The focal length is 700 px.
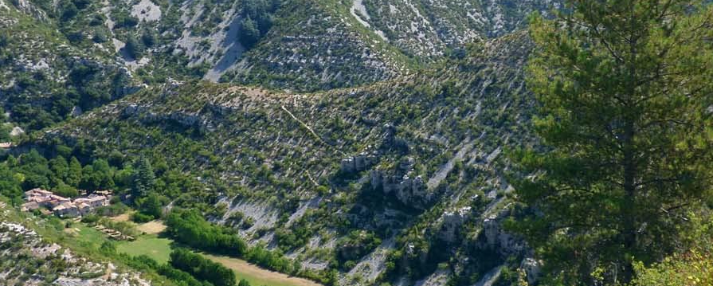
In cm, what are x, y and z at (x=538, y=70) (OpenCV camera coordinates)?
(308, -122, 1155)

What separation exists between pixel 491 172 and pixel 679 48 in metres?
29.0

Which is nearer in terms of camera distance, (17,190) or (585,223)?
(585,223)

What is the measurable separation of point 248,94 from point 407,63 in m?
21.7

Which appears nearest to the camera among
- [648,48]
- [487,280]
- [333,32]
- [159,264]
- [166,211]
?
[648,48]

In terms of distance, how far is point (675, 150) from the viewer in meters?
10.4

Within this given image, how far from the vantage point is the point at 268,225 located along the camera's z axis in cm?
4890

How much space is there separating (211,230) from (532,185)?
130ft

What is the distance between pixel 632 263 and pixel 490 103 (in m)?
32.0

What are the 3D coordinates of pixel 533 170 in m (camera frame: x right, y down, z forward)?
(2.98, 0.45, 11.60)

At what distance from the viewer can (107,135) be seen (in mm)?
65202

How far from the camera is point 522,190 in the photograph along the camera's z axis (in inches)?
454

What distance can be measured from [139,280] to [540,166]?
27.8 meters

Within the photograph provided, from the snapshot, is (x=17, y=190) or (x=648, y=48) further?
(x=17, y=190)

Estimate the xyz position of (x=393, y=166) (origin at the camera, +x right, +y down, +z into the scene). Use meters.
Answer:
(2.49, 1.47, 44.50)

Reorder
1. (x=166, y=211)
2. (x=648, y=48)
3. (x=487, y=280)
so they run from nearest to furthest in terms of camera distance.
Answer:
(x=648, y=48)
(x=487, y=280)
(x=166, y=211)

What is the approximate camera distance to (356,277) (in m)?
41.1

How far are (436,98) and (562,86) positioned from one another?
1398 inches

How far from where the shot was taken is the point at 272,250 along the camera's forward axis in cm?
4658

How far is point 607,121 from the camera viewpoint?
35.0 ft

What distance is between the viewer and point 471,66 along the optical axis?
152ft

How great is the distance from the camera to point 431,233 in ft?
128
